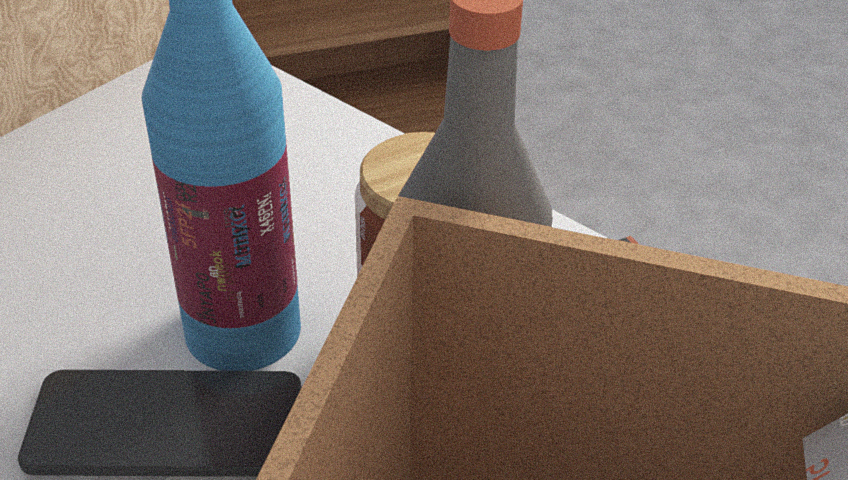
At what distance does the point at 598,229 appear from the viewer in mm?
2002

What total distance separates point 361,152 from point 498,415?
37.7 cm

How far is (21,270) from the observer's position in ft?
2.495

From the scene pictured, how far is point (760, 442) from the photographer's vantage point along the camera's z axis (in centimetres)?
49.7

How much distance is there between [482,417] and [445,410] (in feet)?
0.062

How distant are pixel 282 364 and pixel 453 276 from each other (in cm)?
24.5

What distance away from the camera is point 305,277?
760mm

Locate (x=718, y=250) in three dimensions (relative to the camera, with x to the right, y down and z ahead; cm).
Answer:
(52.8, 1.9, 196.4)

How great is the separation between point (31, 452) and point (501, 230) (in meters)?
0.335

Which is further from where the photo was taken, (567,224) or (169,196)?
(567,224)

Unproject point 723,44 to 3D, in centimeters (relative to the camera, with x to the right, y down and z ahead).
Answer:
(68.2, -44.5, 249.7)

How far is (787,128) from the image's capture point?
7.390ft

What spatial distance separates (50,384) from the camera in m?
0.671

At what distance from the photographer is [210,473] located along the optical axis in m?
0.628

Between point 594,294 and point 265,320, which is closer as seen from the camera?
point 594,294

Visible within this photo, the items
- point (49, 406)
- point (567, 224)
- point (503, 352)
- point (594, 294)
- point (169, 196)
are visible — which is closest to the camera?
point (594, 294)

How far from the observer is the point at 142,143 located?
0.873 metres

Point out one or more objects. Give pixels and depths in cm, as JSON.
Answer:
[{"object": "phone", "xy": [156, 422], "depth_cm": 65.1}]
